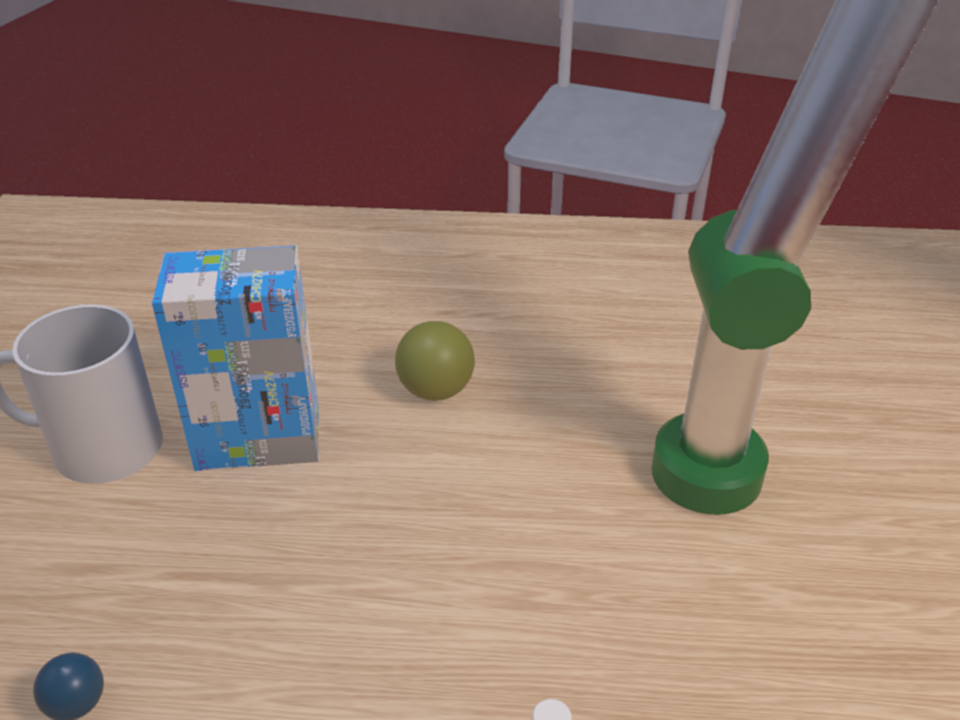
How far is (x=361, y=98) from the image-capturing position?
3.501 metres

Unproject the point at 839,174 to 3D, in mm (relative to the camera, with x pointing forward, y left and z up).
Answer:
(577, -210, 109)

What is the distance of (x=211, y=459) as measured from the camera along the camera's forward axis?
0.761 metres

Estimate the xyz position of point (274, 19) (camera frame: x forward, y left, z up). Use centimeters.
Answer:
(410.1, 85.4, 141.5)

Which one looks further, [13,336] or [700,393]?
[13,336]

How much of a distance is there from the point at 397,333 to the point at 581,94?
1.687 meters

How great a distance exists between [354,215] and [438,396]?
33.8cm

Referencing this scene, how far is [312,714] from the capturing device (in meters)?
0.607

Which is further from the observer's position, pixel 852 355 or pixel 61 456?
pixel 852 355

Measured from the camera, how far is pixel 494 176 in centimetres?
306.0

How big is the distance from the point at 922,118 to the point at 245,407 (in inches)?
128.54

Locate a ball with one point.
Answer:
[434,360]

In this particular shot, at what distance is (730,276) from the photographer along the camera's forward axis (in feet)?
1.997

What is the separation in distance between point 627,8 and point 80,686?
6.846 feet

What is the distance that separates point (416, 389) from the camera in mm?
803

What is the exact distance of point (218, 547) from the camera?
0.709m

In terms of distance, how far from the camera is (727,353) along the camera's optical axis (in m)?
0.659

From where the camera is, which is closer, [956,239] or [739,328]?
[739,328]
